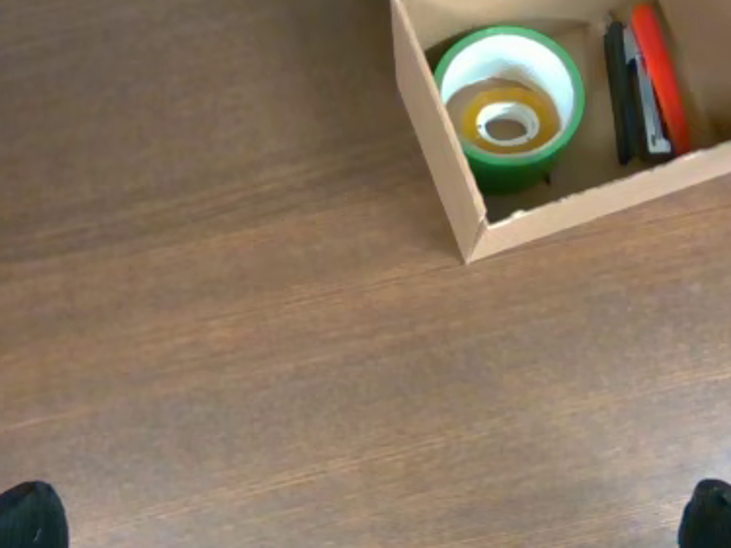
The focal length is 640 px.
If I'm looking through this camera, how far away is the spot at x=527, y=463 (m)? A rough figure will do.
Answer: Somewhere near 0.38 m.
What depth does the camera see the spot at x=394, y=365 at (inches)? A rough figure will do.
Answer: Its depth is about 16 in.
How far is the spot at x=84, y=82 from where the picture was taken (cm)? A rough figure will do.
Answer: I'd estimate 46 cm.
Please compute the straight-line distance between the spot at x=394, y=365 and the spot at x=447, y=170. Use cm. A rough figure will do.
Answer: Looks like 13 cm.
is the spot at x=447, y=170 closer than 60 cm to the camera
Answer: Yes.
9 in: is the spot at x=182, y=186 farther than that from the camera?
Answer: Yes.
